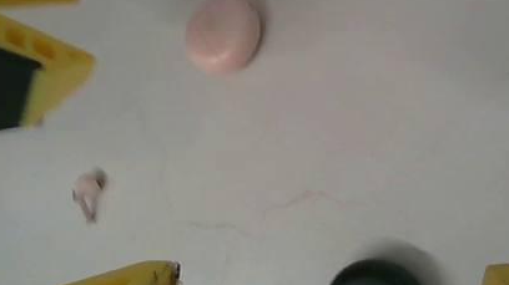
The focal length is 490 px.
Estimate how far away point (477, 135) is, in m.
0.222
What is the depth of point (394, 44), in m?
0.251
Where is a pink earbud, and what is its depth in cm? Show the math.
Pixel: (90, 192)
Opposite edges: (82, 211), (94, 168)
Apparent size = √((94 - 82)² + (211 - 168)²) = 45 px
Physical size ≈ 3.1 cm
Distance from the camera = focal length × physical size / apparent size = 490 × 3.1 / 45 = 33.8 cm
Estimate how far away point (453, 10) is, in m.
0.239
